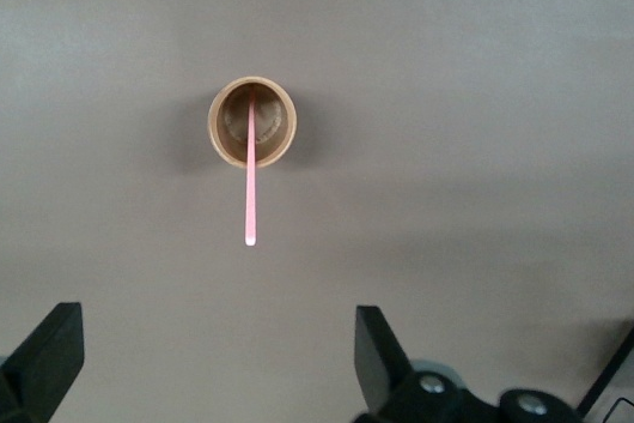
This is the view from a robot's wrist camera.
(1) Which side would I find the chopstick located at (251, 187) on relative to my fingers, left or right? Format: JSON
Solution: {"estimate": "right"}
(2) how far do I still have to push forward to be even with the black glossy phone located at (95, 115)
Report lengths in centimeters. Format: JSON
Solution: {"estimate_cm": null}
